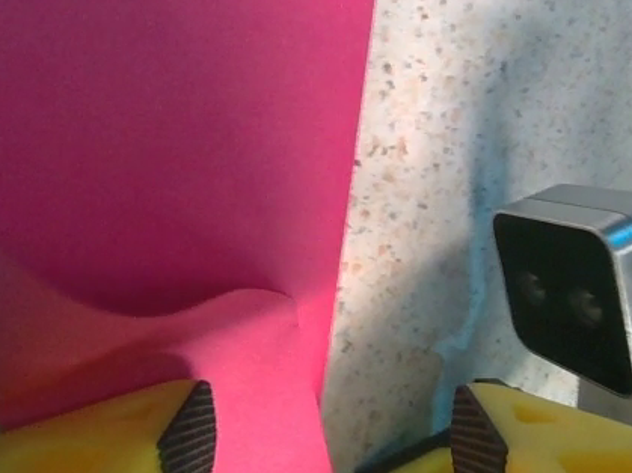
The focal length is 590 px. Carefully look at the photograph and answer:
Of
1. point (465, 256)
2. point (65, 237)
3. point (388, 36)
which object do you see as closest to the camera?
point (65, 237)

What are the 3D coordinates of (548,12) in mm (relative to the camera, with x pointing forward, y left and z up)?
(173, -71, 68)

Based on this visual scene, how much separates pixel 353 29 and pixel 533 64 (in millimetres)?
96

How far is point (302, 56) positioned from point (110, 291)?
4.6 cm

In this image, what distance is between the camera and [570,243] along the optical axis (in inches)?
5.10

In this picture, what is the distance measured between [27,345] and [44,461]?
0.013 metres

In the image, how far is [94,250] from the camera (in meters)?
0.075

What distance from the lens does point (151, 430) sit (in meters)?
0.074

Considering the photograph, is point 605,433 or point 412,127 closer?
point 605,433

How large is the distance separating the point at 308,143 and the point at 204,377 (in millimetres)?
41

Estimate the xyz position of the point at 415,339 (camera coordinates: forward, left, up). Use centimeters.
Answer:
(16.0, -2.7, -2.8)

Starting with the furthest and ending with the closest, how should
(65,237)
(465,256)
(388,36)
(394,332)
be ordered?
(465,256), (394,332), (388,36), (65,237)

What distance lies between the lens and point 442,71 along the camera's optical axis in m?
0.135

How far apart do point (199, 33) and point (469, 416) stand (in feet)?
0.212

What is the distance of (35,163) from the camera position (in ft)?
0.219

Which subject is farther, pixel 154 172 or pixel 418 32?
pixel 418 32

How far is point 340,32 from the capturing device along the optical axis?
9.7 cm

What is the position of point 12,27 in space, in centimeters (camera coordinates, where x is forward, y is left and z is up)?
(6.1, 3.2, 2.2)

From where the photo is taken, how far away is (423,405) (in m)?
0.175

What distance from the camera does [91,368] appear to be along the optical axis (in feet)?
0.259

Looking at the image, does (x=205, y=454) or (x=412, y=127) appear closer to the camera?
(x=205, y=454)

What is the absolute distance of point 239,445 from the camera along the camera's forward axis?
0.342 feet
